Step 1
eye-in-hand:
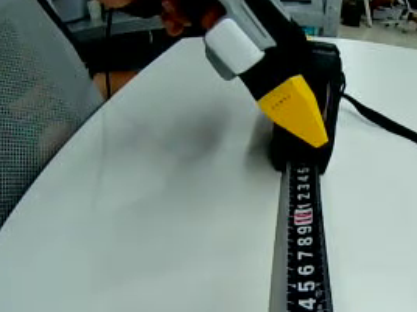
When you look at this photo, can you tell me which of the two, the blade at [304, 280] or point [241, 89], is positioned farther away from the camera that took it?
point [241, 89]
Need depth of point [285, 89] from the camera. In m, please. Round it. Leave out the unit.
0.20
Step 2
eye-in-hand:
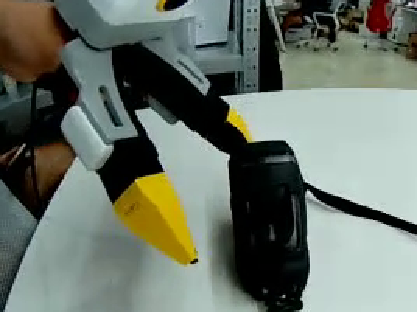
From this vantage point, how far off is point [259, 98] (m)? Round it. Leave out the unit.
0.55
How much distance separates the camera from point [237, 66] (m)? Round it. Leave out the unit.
0.99
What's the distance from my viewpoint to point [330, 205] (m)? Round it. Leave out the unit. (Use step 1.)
0.21
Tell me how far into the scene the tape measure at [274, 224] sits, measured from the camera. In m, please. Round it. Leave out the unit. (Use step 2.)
0.19
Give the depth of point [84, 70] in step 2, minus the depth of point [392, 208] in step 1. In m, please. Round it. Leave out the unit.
-0.03
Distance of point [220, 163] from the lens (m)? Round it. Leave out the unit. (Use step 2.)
0.37
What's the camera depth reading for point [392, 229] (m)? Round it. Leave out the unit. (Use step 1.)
0.18
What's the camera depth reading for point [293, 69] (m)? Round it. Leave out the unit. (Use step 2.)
3.40
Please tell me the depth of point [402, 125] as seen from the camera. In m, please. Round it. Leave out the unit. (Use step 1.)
0.29
